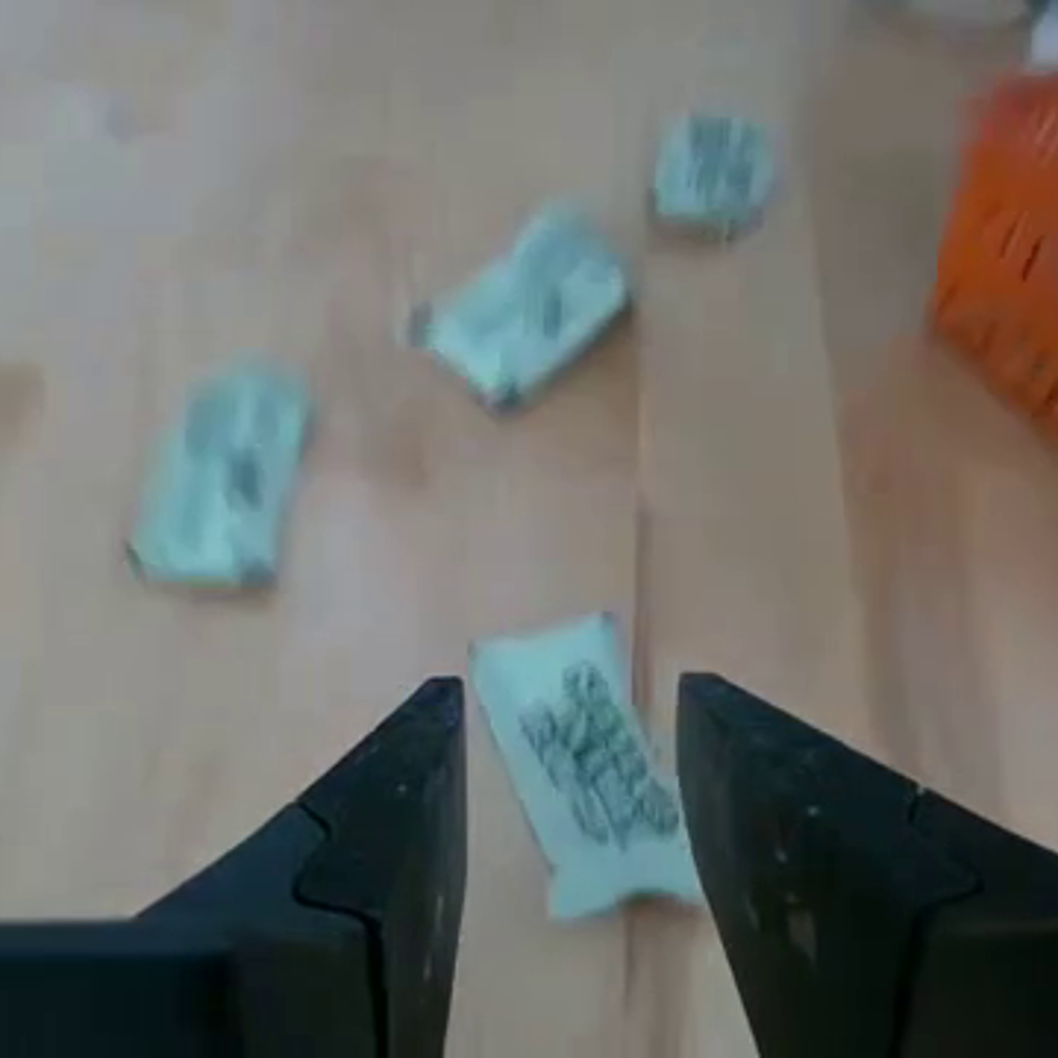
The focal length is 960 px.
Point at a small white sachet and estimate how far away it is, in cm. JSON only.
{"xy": [601, 803], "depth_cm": 17.0}
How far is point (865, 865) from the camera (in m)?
0.064
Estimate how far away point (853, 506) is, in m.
0.215
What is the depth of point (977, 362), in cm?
23.7
